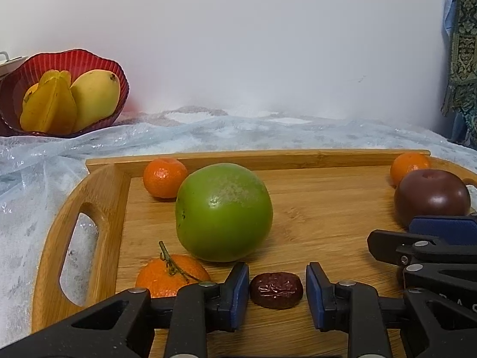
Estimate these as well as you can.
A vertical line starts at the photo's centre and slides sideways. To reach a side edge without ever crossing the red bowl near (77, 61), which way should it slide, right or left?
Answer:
Right.
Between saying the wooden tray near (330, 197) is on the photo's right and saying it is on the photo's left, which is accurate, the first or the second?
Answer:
The first.
